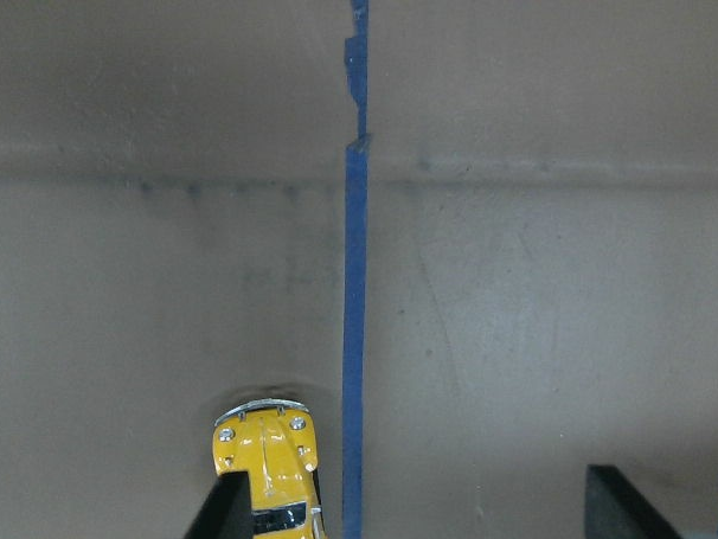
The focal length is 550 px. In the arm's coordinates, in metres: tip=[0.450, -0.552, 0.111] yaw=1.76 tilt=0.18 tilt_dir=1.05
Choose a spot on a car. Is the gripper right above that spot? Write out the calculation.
Car: pixel (264, 437)
Where the gripper would land: (364, 352)
Error right in the picture: about -0.051 m
Error up in the picture: about -0.030 m
Picture right, in the arm's axes = (cos(yaw), sin(yaw)) = (cos(1.76), sin(1.76)) = (-0.188, 0.982)
Picture up, in the arm's axes = (-sin(yaw), cos(yaw)) = (-0.982, -0.188)
Move = error right * picture right + error up * picture up = -0.051 * (-0.188, 0.982) + (-0.030) * (-0.982, -0.188) = (0.039, -0.044) m
Target = tip + move = (0.450, -0.552) + (0.039, -0.044) = (0.489, -0.596) m
Length of the move = sqrt(0.039^2 + (-0.044)^2) = 0.059 m
Lined up (within 0.02 m)? 0.059 >= 0.02, so no
